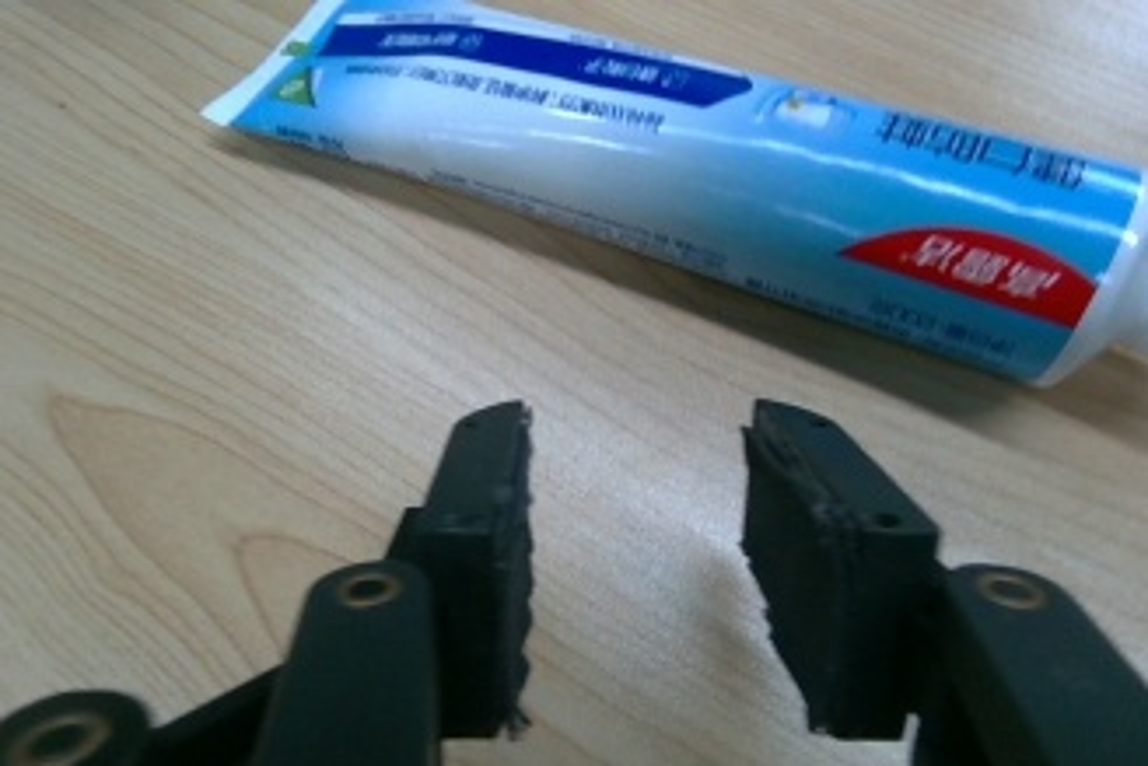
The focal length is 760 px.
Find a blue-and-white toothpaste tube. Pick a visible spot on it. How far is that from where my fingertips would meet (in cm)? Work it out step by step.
Where the fingertips would meet: pixel (632, 463), depth ≈ 11.2 cm
Blue-and-white toothpaste tube: pixel (957, 236), depth ≈ 12.1 cm
Ahead = object depth - fingertip depth = 12.1 - 11.2 = 0.9 cm
Right of the fingertips ≈ 5.3 cm
Down from the fingertips ≈ -3.6 cm
Total distance = √(ahead² + right² + down²) = √(0.9² + 5.3² + (-3.6)²) = 6.5 cm
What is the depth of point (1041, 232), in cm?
11.7
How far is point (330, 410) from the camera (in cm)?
15.4
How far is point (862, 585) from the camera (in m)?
0.07
